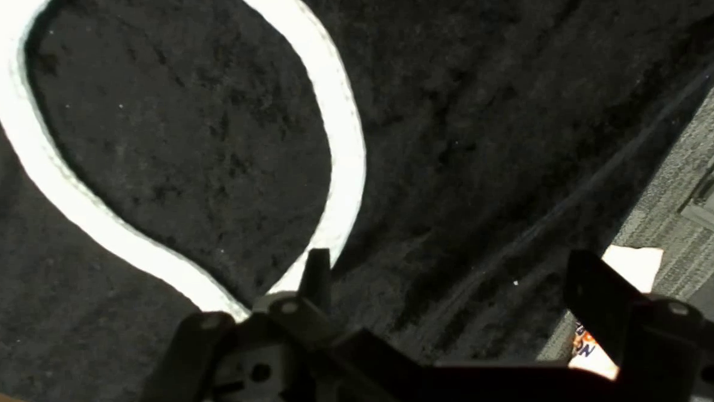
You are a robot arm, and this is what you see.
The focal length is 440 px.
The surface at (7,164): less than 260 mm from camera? yes
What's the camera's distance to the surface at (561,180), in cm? Somewhere near 18.0 cm.
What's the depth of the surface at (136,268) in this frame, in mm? Depth: 208 mm.
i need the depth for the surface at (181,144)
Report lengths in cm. It's 18.7 cm away.
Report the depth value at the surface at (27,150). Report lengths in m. It's roughly 0.184 m from the lens.
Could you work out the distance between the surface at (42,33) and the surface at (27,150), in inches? Best guess: 1.9 in.
